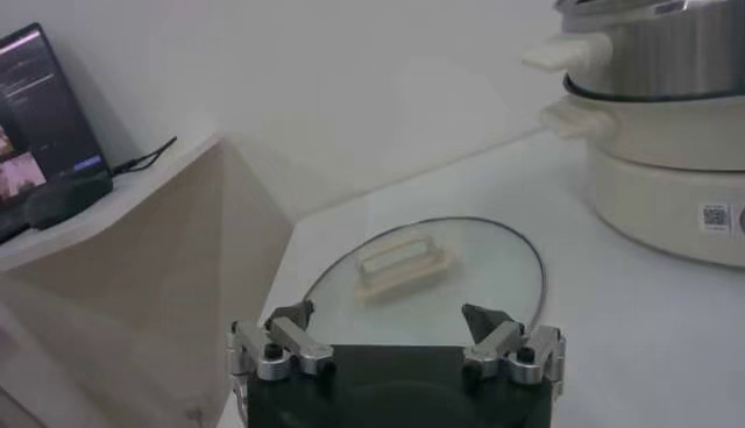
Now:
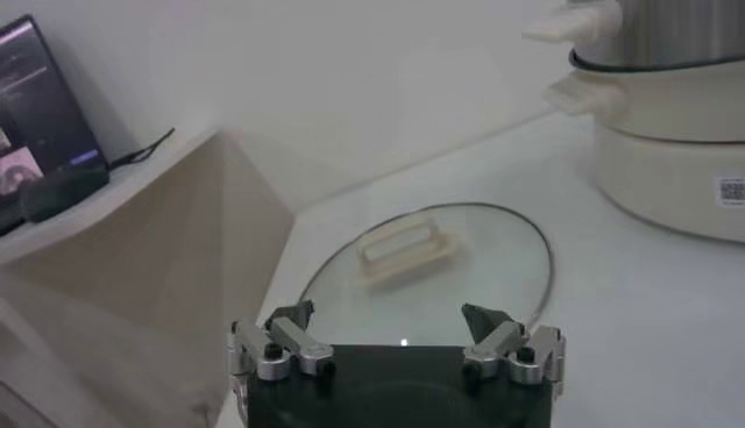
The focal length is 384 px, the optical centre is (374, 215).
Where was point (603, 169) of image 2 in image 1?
[595, 189]
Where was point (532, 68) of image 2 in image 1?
[529, 85]
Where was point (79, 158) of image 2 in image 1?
[82, 164]
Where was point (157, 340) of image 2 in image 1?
[153, 344]
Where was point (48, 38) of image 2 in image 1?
[55, 46]
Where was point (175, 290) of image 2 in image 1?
[172, 295]
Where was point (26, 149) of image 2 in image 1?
[29, 154]
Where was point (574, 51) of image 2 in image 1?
[568, 76]
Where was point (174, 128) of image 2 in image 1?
[176, 136]
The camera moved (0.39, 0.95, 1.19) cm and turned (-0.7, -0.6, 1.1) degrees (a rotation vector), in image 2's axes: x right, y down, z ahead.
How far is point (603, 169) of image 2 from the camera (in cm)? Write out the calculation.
Match in image 1: (595, 189)
Lens distortion: small
With the camera's turn undone = (595, 189) rotated by (0.7, 0.6, -1.1) degrees = (600, 180)
Disparity in y = 180 - 169 = 11 px
Pixels from centre = 180 - 215 = -35 px
Depth = (focal length × move down - pixels from centre × move ahead) / disparity = (384 × 0.95 - (-35) × 1.19) / 11 = (364.8 - (-41.65)) / 11 = 406.45 / 11 = 36.9 cm
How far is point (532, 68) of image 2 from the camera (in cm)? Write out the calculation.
Match in image 1: (529, 85)
Lens distortion: small
With the camera's turn undone = (529, 85) rotated by (0.7, 0.6, -1.1) degrees = (532, 76)
Disparity in y = 76 - 68 = 8 px, too small to triangulate
Depth by eye ≈ 60.5 cm
